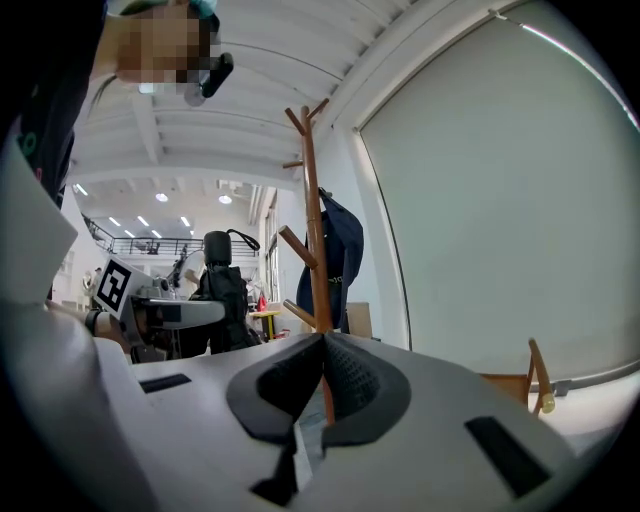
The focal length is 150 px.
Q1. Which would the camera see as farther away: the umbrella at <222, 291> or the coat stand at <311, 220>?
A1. It would be the coat stand.

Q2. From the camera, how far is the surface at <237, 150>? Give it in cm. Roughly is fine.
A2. I'd estimate 172 cm.

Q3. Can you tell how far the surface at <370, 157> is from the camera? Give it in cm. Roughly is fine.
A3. The camera is 121 cm from the surface at <370, 157>.

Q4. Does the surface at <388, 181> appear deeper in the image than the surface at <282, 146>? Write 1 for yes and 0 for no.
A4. 0

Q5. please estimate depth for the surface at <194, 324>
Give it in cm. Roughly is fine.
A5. Close to 13 cm.

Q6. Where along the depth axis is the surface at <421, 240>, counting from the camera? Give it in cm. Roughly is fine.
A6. 84 cm.

